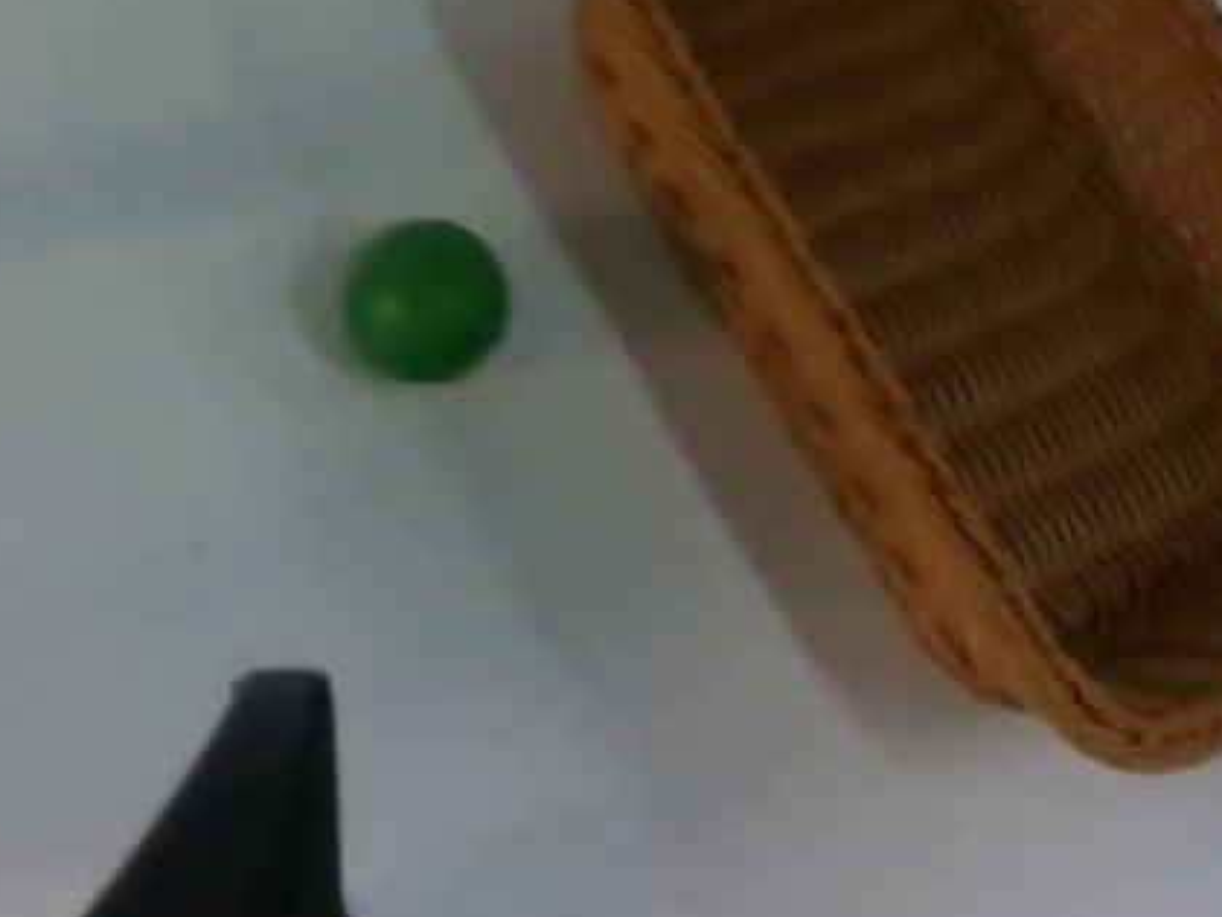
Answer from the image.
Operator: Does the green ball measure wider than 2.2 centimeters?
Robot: yes
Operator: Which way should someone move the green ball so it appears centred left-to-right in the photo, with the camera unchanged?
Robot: right
